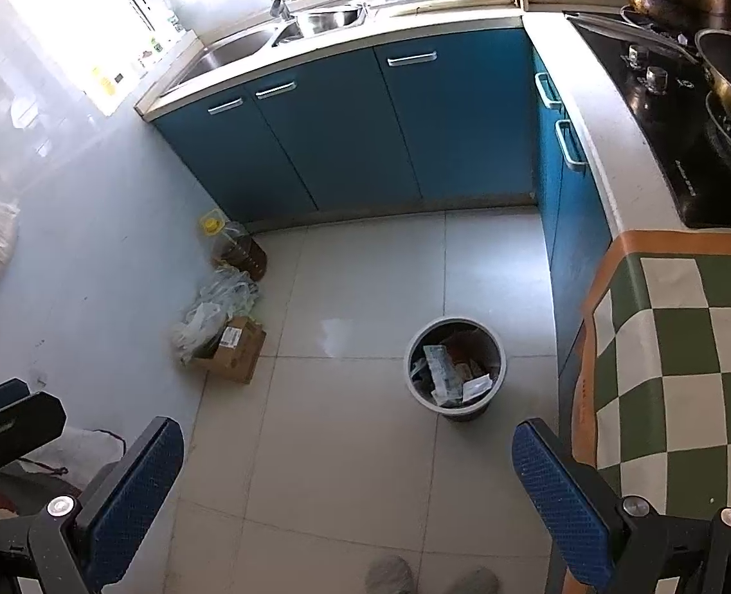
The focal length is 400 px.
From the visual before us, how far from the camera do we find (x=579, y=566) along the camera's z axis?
0.228 feet

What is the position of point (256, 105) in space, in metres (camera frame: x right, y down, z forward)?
(-0.330, -0.596, 1.103)

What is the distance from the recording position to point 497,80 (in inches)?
36.65

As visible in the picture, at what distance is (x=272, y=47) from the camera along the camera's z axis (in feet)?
3.410

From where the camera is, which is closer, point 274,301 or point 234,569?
point 234,569

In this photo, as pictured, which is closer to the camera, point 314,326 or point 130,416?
point 130,416

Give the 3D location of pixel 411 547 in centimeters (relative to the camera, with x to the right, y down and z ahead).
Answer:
(13.5, 68.4, 93.8)

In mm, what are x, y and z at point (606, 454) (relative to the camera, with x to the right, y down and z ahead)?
(284, 180, 379)

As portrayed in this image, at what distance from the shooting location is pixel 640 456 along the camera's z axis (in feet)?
0.974

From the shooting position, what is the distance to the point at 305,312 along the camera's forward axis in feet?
4.773

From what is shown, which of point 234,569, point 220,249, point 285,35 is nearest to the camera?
point 234,569

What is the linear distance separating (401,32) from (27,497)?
1490 mm

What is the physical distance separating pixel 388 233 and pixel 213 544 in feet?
4.269

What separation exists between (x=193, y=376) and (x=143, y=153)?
83.2 centimetres

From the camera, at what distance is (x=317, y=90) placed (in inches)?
41.14

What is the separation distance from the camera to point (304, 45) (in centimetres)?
96.4

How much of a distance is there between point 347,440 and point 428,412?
260 mm

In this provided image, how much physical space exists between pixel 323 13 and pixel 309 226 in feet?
2.919

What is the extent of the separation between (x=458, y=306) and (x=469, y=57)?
0.764 metres

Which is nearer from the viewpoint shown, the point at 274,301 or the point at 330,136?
the point at 330,136

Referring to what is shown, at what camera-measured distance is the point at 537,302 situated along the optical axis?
1.183 metres

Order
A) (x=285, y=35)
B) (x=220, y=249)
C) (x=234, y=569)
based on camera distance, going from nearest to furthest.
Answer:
(x=234, y=569)
(x=285, y=35)
(x=220, y=249)

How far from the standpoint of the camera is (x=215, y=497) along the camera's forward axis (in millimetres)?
1171
